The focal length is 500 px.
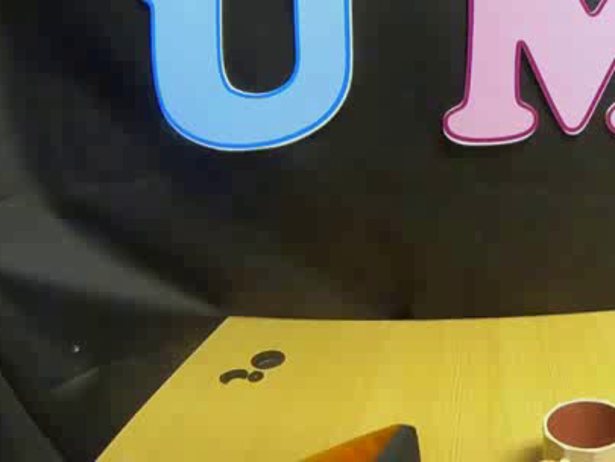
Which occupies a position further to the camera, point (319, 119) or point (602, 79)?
point (319, 119)

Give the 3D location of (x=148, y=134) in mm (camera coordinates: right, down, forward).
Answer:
(-261, -155, 718)

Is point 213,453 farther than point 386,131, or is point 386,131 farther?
point 386,131

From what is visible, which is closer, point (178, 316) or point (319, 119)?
point (319, 119)

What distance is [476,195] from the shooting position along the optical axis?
61.3cm

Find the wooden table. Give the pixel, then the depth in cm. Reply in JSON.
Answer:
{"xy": [427, 389], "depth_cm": 57.8}

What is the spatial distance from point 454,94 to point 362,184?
7.25 inches

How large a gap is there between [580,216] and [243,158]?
48.2cm

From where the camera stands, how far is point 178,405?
0.641 metres

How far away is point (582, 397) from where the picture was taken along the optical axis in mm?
479

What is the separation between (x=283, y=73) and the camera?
1.986 ft

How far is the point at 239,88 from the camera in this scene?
633 mm

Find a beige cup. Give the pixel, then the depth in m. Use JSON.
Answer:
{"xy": [588, 450], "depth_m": 0.294}

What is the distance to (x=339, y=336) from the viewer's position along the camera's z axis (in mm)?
757

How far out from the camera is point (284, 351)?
741mm

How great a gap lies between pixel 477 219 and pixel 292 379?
0.363 meters

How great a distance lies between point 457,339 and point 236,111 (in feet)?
1.577

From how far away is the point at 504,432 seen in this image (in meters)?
0.464

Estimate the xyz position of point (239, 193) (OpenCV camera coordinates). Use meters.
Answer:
(-0.104, -0.059, 0.722)
